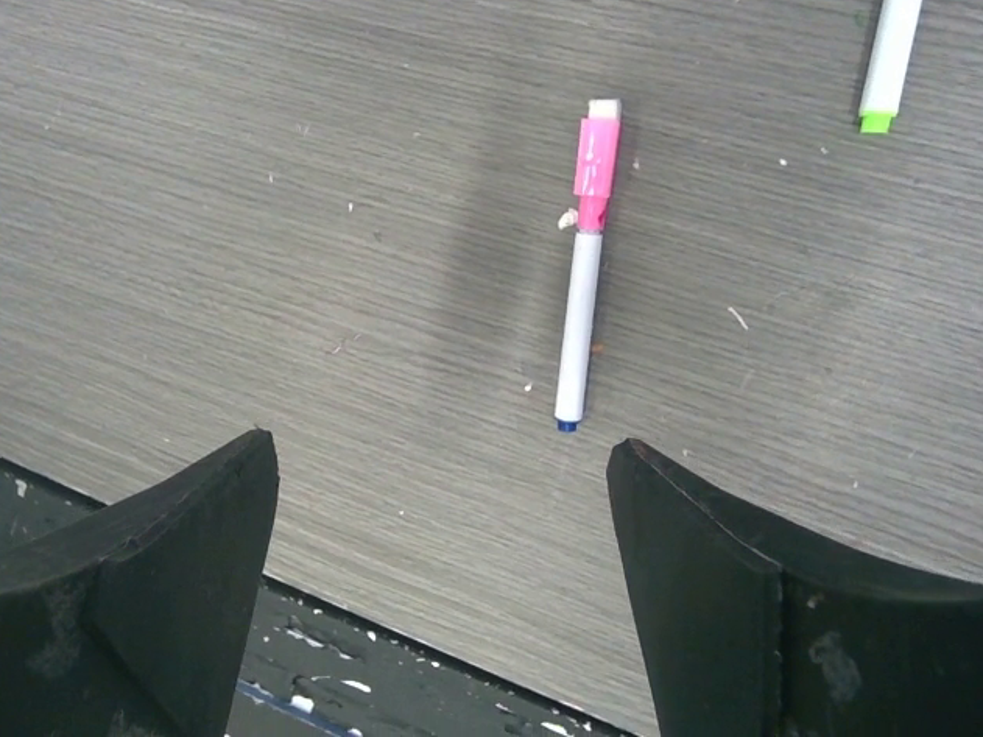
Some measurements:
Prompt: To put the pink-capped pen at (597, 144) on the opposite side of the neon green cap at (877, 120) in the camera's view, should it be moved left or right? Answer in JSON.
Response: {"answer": "right"}

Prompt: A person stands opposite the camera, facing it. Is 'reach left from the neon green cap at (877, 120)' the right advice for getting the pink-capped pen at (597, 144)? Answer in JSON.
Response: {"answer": "no"}

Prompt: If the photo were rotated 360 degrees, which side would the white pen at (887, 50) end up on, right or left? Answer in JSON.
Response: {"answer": "right"}

